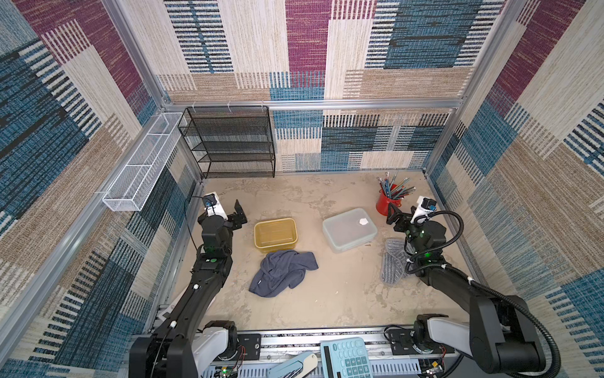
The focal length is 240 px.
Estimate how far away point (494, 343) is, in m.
0.418
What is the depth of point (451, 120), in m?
1.022
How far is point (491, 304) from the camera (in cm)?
44.3
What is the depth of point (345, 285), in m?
0.878
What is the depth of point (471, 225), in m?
0.957
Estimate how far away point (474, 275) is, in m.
0.938
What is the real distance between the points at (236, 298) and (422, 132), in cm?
105.1
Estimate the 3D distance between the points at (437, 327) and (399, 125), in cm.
80.5
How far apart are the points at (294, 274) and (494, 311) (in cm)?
58.9
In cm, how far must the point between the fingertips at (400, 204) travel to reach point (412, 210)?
4.9
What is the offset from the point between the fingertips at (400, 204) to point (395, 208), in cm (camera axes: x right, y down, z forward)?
-4.6, 0.9, -6.9
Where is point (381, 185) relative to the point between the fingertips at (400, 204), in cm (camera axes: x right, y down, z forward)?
-3.0, -7.7, 12.9
